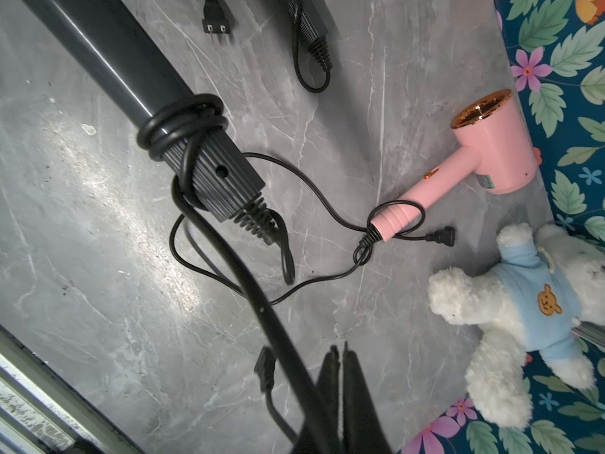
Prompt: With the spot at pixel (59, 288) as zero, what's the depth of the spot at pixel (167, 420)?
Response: That's about 4.9 cm.

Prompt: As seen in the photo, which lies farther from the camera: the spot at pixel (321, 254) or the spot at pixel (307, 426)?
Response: I'd go with the spot at pixel (321, 254).

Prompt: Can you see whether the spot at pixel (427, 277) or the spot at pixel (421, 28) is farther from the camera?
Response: The spot at pixel (427, 277) sits farther back.

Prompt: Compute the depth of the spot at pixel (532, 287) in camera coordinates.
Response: The camera is 33.1 cm from the spot at pixel (532, 287).

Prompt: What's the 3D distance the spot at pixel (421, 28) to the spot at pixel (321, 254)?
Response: Roughly 31.1 cm.

